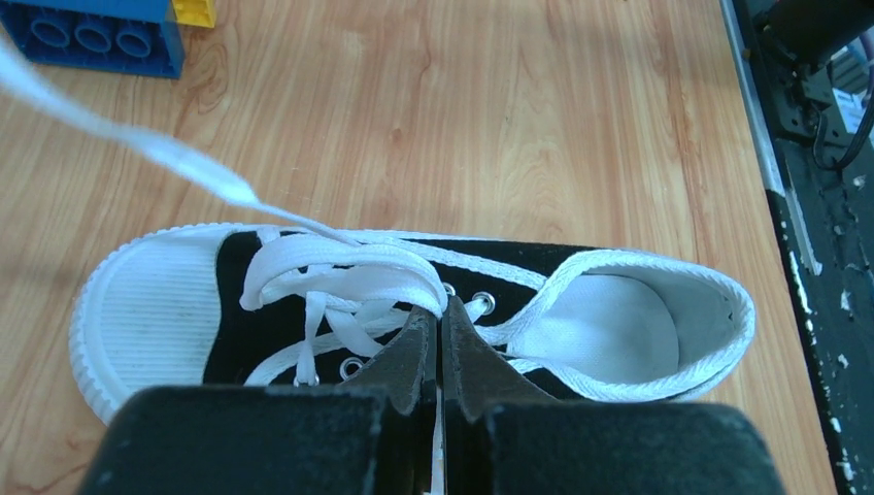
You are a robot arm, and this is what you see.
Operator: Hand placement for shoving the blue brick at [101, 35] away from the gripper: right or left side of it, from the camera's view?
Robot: right
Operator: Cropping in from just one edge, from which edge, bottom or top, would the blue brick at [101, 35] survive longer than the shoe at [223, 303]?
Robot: bottom
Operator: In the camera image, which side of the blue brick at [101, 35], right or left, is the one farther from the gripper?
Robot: left
